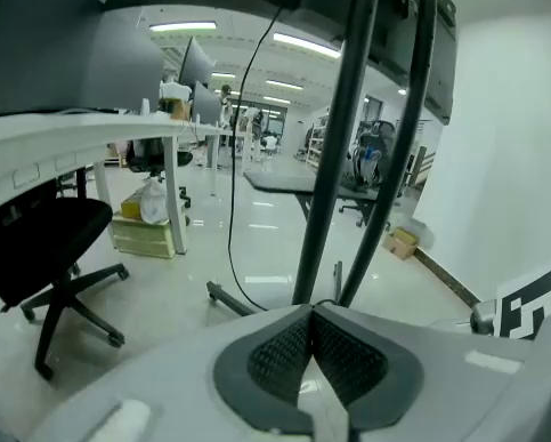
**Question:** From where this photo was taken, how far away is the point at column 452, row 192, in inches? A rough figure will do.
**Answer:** ~36 in.

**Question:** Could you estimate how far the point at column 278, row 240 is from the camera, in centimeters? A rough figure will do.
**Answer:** ~132 cm.

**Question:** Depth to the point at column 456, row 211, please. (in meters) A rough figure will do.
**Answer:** ~0.88 m.

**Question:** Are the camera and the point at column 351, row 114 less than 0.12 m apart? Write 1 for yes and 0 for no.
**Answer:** 0

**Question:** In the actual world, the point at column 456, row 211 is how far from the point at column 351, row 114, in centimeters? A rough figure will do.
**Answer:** ~139 cm.

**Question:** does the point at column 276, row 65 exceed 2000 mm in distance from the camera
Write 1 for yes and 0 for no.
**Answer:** 1

